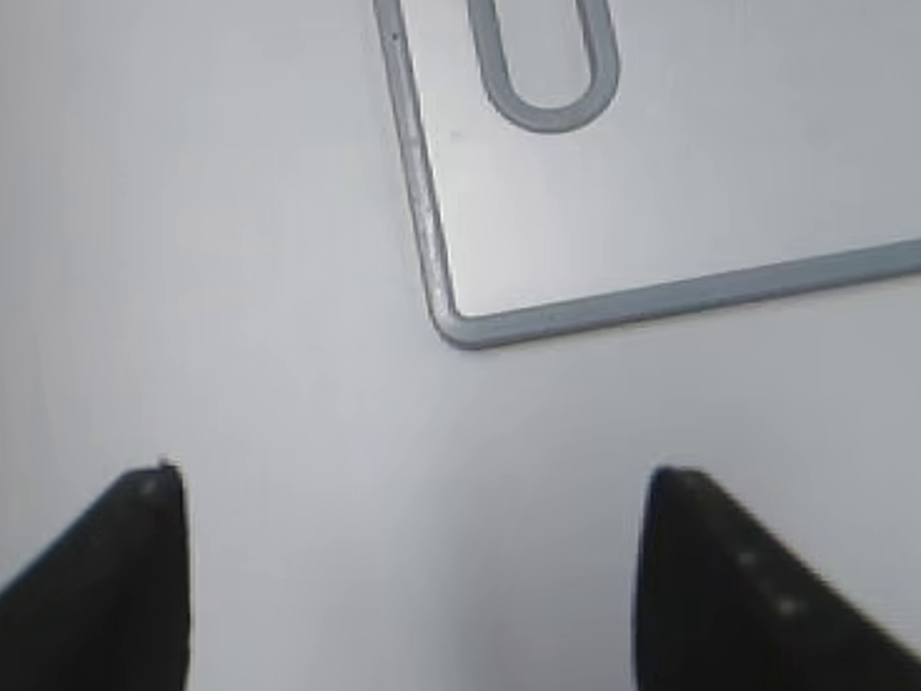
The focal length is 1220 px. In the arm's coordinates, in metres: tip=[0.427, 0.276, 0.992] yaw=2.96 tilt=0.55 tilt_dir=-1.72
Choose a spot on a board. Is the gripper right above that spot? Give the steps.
Board: pixel (631, 221)
Where the gripper would land: (418, 506)
Gap right in the picture ~ 0.061 m
Gap up in the picture ~ 0.080 m
Picture right, in the arm's axes = (cos(yaw), sin(yaw)) = (cos(2.96), sin(2.96)) = (-0.984, 0.181)
Picture up, in the arm's axes = (-sin(yaw), cos(yaw)) = (-0.181, -0.984)
Move = gap right * picture right + gap up * picture up = 0.061 * (-0.984, 0.181) + 0.080 * (-0.181, -0.984) = (-0.075, -0.068) m
Target = tip + move = (0.427, 0.276) + (-0.075, -0.068) = (0.352, 0.208) m
Distance to move = sqrt((-0.075)**2 + (-0.068)**2) = 0.101 m
Lined up (within 0.02 m)? 0.101 >= 0.02, so no
